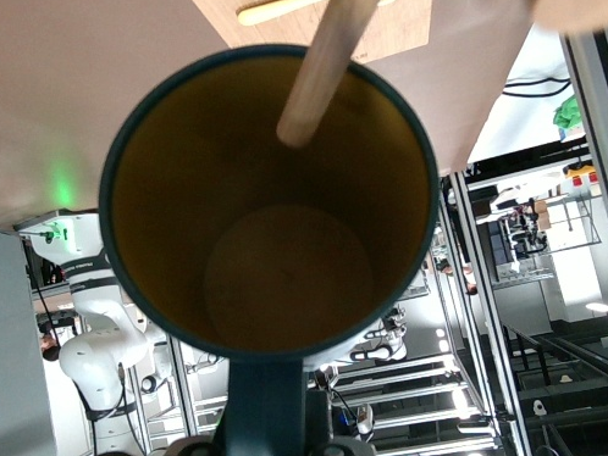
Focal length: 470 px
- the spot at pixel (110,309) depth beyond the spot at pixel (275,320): 0.956 m
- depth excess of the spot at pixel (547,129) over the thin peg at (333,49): 1.287 m
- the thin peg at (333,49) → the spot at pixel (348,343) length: 0.072 m
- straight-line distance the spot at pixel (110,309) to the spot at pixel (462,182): 1.226 m
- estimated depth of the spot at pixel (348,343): 0.123 m
